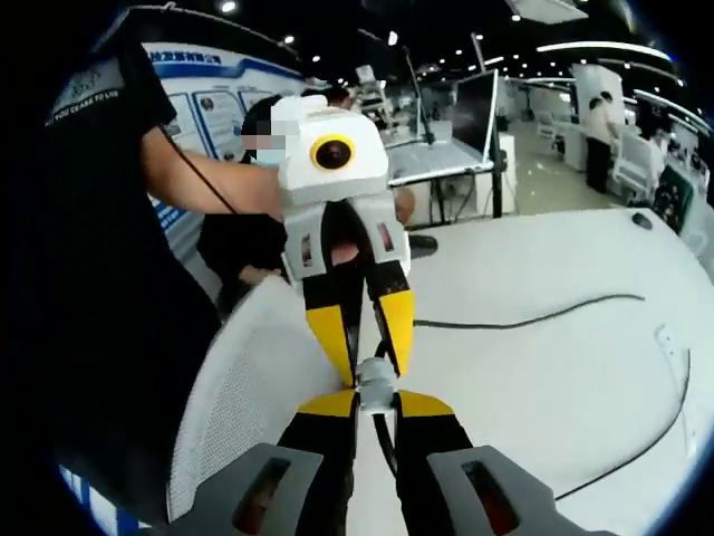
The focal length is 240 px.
am i right that point <264, 345> is further from camera than the gland at pixel <376, 393>
(Y/N)
Y
How far away does point <433, 370> sit from the point where this was shot in inches?
12.1 inches
What's the distance from my viewpoint to point <552, 346> in inches?
10.5 inches
What's the depth of point <318, 133> in this frame in inches?
4.8 inches
